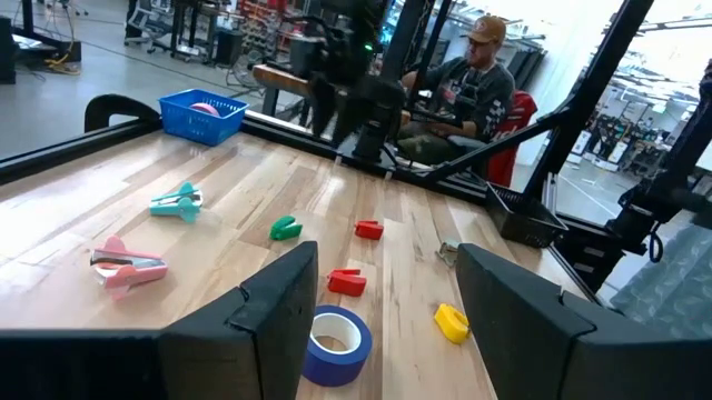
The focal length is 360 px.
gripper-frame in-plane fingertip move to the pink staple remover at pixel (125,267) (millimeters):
210 to the left, 99 down
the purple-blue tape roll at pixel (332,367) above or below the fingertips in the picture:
below
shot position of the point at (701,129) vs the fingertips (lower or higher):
higher
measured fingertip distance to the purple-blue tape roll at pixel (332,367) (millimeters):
197
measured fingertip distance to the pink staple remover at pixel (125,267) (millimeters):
288
